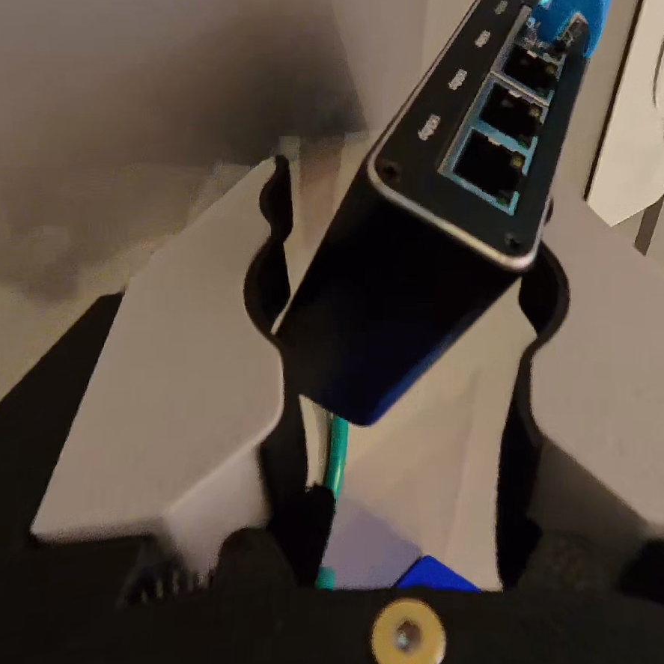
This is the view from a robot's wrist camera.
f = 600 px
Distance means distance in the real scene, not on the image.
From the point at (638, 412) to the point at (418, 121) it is 0.052 m.
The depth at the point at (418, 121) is 0.090 m.
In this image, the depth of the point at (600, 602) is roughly 0.055 m.
